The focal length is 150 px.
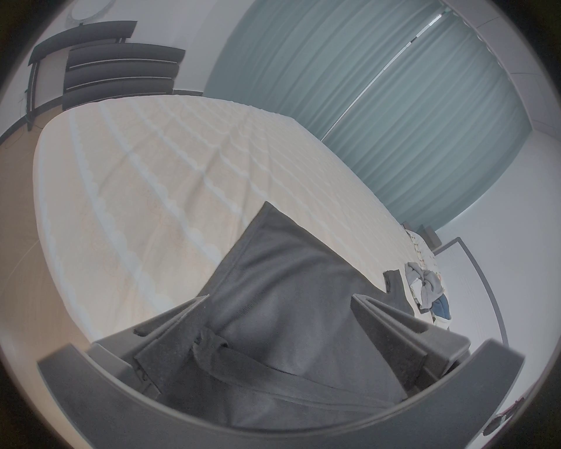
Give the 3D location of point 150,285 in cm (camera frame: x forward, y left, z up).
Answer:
(10.9, 12.0, -5.6)

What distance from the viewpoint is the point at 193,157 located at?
23.2 centimetres

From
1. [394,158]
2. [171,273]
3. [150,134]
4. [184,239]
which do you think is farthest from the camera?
[394,158]

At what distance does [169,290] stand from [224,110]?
0.586 metres

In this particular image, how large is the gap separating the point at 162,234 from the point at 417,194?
1.948 meters

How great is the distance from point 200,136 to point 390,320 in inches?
15.65

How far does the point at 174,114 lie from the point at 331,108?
1.421 metres

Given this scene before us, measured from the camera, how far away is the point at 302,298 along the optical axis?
19.1 cm

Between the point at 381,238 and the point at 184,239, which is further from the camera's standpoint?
the point at 381,238

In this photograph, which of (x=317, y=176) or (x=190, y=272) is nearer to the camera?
(x=190, y=272)

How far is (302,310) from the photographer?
0.591ft

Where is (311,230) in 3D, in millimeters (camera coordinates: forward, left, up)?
(303, -65, -12)

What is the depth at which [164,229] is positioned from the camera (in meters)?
0.146

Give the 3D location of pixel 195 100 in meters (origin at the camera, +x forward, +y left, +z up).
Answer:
(0.383, 0.283, 0.420)

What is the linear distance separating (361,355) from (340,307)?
9.5 centimetres

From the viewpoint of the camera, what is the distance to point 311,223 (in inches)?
12.57

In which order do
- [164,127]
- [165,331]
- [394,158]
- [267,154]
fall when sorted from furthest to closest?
1. [394,158]
2. [267,154]
3. [164,127]
4. [165,331]

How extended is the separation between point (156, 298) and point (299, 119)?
66.32 inches

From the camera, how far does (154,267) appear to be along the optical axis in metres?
0.120

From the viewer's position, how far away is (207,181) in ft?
0.728

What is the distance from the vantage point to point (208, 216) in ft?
0.622

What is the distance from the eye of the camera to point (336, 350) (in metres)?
0.165

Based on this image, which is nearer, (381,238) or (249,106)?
(381,238)
